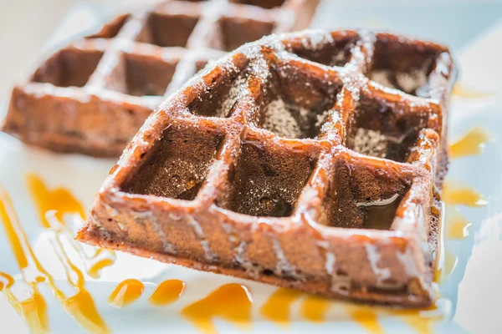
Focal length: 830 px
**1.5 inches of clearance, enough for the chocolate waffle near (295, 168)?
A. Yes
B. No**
B

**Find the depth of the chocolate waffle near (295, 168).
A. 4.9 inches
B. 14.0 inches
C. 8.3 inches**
C

